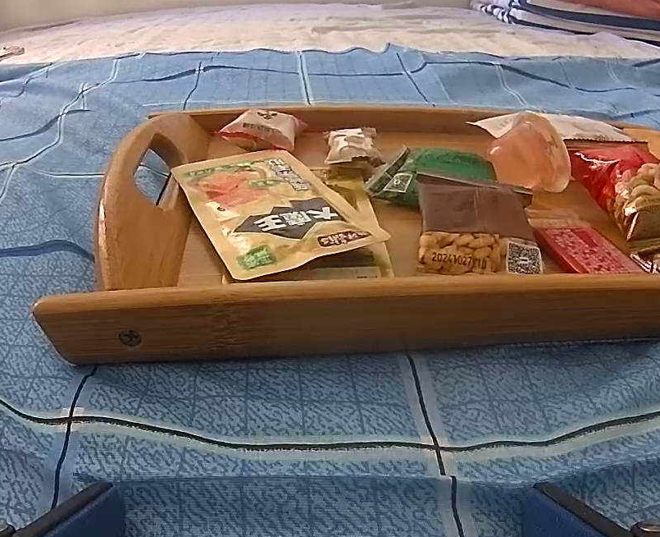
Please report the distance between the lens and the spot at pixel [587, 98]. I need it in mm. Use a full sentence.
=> The spot at pixel [587, 98] appears at a camera distance of 615 millimeters.
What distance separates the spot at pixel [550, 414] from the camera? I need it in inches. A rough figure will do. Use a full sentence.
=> The distance from the camera to the spot at pixel [550, 414] is 7 inches.
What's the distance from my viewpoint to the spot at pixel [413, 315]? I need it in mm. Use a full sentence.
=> In camera coordinates, the spot at pixel [413, 315] has a depth of 196 millimeters.
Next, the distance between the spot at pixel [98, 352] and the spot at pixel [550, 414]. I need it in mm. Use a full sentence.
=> The distance from the spot at pixel [98, 352] to the spot at pixel [550, 414] is 145 millimeters.
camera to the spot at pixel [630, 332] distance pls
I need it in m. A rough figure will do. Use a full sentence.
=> Seen from the camera, the spot at pixel [630, 332] lies at a depth of 0.21 meters.
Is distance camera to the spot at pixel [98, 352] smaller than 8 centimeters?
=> No.
